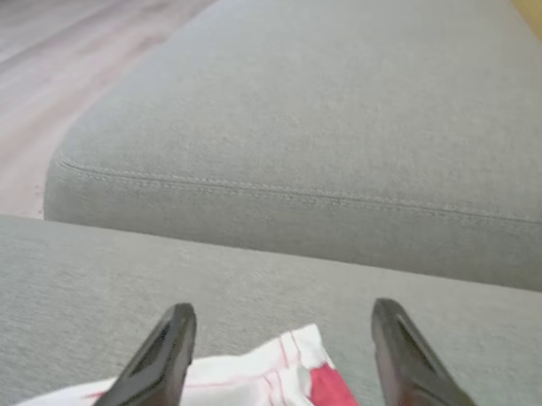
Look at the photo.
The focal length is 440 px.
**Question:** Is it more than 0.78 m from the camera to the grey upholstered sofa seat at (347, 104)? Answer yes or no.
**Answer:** no

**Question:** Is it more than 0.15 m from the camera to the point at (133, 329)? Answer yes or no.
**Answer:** yes

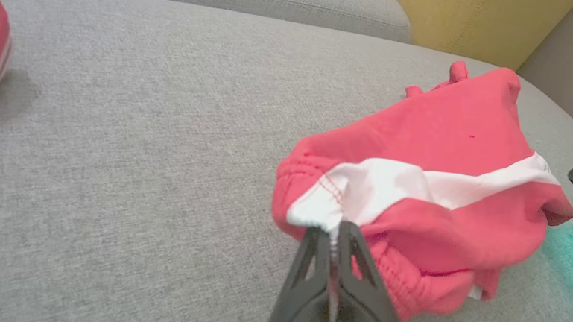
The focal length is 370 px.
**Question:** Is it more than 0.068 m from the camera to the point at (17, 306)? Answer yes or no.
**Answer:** yes

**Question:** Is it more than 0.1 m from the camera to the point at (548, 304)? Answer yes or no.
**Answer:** yes

